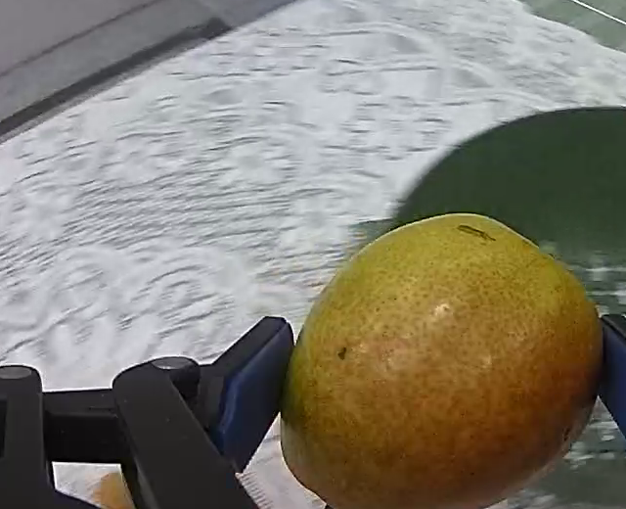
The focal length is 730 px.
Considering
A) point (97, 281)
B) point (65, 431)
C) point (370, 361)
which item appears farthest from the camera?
point (97, 281)

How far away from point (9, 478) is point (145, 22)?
63.81 inches

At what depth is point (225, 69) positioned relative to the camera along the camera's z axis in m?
0.561

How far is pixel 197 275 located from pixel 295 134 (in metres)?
0.130

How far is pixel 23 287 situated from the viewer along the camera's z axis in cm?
42.9

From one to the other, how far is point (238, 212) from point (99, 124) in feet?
0.550

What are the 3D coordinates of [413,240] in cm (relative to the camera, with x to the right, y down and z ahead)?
(1.8, -0.3, 13.4)

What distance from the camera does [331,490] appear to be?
133mm

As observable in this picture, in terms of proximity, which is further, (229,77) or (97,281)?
(229,77)

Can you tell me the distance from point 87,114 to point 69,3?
1.093 meters

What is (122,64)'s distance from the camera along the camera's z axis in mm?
1485

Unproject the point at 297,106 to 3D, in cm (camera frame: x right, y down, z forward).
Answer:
(-1.2, -10.4, 51.0)

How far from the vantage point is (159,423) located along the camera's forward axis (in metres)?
0.089

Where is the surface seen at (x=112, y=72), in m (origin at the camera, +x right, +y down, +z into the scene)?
(-0.435, -0.370, 1.483)

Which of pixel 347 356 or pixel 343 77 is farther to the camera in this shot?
pixel 343 77

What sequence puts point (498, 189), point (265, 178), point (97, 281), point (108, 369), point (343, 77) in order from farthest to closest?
point (343, 77) > point (265, 178) > point (97, 281) > point (108, 369) > point (498, 189)

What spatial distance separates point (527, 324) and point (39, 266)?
15.15 inches

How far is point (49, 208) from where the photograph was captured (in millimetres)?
478

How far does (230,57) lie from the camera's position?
1.879 feet

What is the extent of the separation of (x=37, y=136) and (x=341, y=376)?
1.592ft

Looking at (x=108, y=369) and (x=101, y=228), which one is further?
(x=101, y=228)

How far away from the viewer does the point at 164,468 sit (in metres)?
0.079

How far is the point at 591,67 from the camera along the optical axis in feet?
1.602
